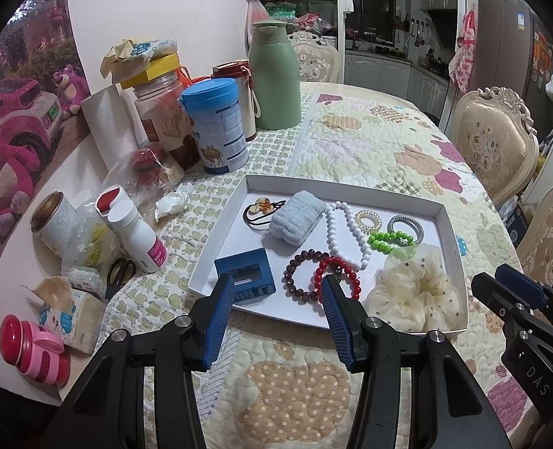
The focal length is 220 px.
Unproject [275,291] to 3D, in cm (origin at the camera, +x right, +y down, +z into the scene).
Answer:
(-0.2, 8.0, 25.9)

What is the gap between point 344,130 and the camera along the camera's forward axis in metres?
0.52

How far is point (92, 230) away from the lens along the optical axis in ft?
0.89

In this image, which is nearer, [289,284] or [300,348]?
[300,348]

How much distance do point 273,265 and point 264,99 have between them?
40.3 cm

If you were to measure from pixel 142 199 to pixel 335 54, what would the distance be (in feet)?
4.94

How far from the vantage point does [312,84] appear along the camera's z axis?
32.97 inches

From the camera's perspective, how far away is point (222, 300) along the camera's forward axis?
3.80 inches

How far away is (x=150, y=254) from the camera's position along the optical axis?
0.27 metres

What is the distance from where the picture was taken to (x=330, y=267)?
275 mm

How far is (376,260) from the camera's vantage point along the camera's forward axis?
0.908 ft

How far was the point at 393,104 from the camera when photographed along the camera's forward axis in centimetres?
68.0

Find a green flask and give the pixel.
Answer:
(276, 75)

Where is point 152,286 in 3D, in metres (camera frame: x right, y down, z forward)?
(-0.169, 0.083, 0.263)

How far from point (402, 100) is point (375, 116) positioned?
0.32 m

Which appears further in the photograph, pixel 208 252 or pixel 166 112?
pixel 166 112

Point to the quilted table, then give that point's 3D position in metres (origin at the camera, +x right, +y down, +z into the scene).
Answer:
(370, 149), at (0.212, -0.169, 0.455)

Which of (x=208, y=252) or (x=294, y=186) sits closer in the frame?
(x=208, y=252)

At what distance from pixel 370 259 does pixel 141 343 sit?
27.7 centimetres
